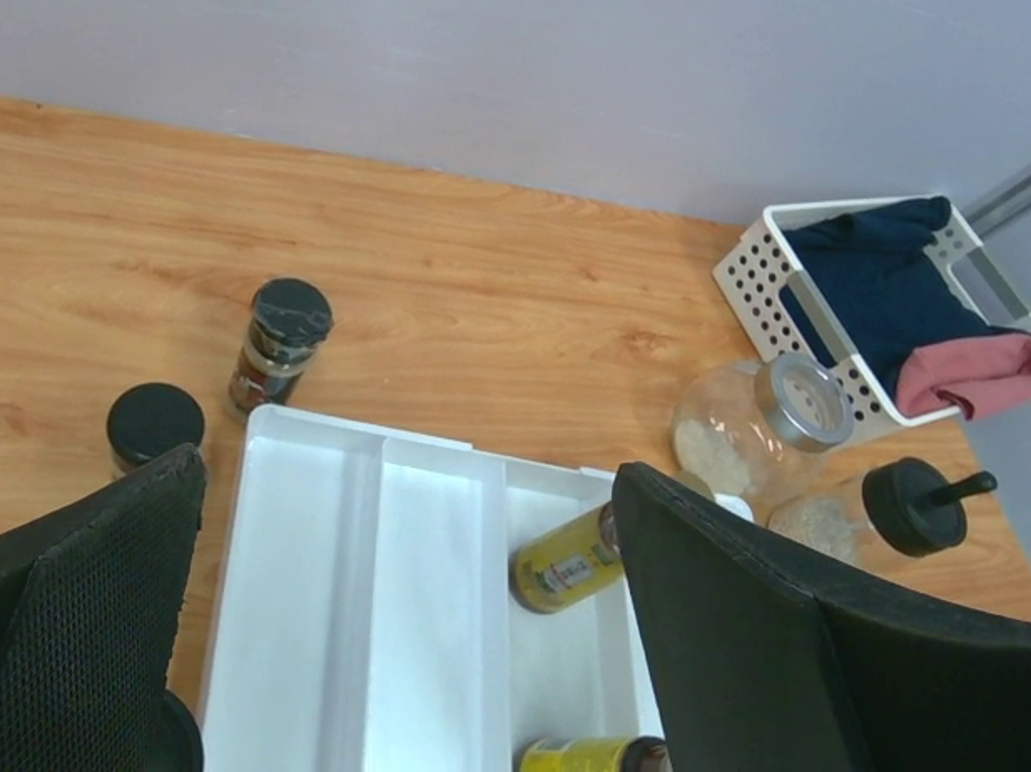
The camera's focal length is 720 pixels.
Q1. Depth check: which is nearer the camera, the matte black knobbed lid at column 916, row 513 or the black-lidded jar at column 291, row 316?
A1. In the depth comparison of the matte black knobbed lid at column 916, row 513 and the black-lidded jar at column 291, row 316, the closer one is the black-lidded jar.

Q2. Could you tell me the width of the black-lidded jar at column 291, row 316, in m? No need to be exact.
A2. The black-lidded jar at column 291, row 316 has a width of 0.03m.

